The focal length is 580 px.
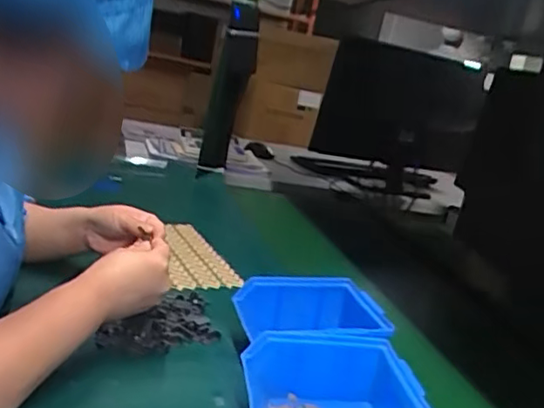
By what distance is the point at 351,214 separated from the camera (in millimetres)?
1417

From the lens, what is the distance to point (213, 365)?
56.7 cm

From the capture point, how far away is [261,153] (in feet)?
5.149

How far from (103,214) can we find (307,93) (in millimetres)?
1558

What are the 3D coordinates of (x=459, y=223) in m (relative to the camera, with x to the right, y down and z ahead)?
(0.440, 0.046, 1.369)

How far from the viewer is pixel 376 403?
52.0 centimetres

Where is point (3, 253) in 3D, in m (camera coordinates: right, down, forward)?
(-0.246, 0.045, 0.531)

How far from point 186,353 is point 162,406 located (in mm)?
85

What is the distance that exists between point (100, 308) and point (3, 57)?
22.2 cm

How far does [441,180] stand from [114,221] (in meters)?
1.223

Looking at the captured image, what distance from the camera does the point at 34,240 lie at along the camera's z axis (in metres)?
0.690

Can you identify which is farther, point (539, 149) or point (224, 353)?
point (539, 149)

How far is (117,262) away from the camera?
1.692 ft

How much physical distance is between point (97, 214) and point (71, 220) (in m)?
0.035

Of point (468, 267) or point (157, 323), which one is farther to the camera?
point (468, 267)

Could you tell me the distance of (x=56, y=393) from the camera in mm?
494

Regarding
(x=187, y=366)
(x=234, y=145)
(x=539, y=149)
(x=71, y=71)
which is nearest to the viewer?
(x=71, y=71)

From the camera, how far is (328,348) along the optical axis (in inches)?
20.76

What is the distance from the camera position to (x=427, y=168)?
1.654 meters

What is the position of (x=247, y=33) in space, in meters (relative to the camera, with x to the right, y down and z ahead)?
(-0.043, -0.293, 1.001)

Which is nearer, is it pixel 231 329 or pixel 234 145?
pixel 231 329

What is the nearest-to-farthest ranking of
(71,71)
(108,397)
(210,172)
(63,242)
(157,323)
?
(71,71) → (108,397) → (157,323) → (63,242) → (210,172)

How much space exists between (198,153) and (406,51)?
0.526 metres
